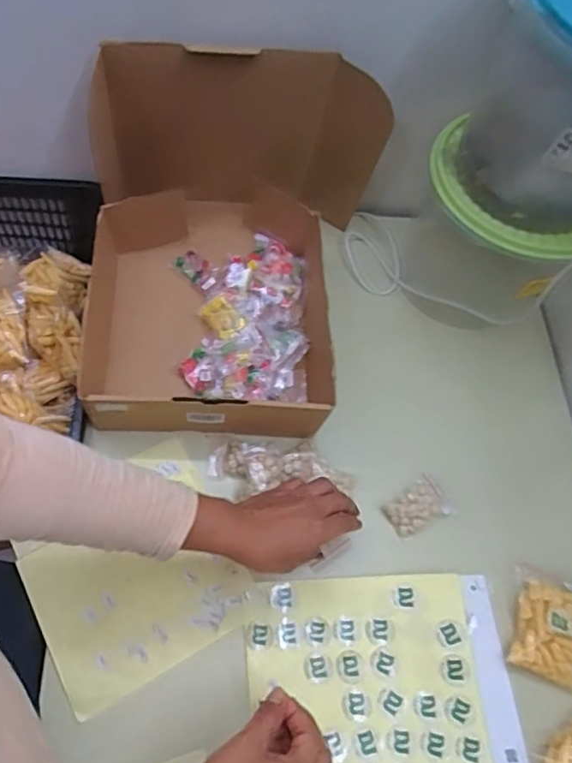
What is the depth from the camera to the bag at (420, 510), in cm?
61.7
